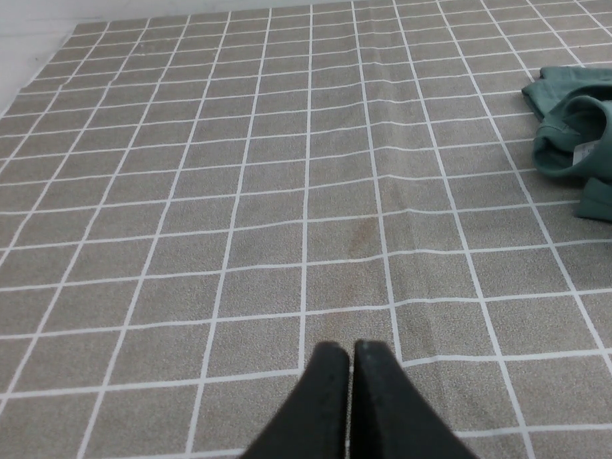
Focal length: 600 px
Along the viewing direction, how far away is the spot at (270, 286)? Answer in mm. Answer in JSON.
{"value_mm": 337}
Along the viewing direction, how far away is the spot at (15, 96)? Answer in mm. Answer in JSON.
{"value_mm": 592}
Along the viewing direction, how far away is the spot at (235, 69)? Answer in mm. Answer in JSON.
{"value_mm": 587}
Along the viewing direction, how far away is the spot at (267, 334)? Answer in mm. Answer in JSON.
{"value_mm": 309}
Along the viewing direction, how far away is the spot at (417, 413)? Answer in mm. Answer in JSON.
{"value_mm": 86}
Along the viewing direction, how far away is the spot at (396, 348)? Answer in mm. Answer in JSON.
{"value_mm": 292}
